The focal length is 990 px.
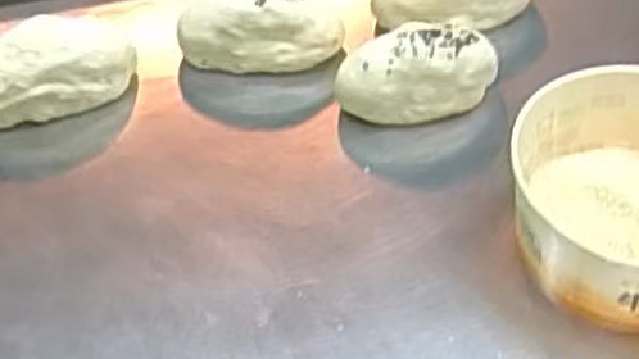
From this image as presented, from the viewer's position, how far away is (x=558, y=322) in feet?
1.67

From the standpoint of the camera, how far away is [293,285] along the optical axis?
52.8 centimetres

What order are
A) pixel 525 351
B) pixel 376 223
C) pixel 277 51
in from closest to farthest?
pixel 525 351 < pixel 376 223 < pixel 277 51

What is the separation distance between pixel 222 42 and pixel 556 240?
25.1cm

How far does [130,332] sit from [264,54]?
200 millimetres

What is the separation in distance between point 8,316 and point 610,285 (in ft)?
1.00

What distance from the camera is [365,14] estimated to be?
63.5cm

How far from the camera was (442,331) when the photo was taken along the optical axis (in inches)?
19.88

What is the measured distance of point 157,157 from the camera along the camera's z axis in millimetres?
607

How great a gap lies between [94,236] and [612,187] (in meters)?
0.29

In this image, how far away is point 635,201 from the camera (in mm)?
536

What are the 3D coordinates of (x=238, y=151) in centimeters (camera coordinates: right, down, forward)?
(-4.9, -1.7, 60.2)

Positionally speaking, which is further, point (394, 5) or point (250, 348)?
point (394, 5)

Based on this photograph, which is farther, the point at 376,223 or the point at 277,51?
the point at 277,51

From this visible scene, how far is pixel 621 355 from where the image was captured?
19.66 inches

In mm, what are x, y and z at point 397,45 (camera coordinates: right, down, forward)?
(45, -77, 568)

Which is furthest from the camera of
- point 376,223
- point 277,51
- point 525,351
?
point 277,51

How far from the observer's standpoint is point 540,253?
0.49 meters

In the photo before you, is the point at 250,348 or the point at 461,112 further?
the point at 461,112

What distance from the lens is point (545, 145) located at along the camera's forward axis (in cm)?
54.5

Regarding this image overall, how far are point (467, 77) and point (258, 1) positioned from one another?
0.14 meters

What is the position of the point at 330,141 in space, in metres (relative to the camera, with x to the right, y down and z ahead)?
(0.007, -0.023, 0.594)

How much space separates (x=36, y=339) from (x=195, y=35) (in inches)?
8.19
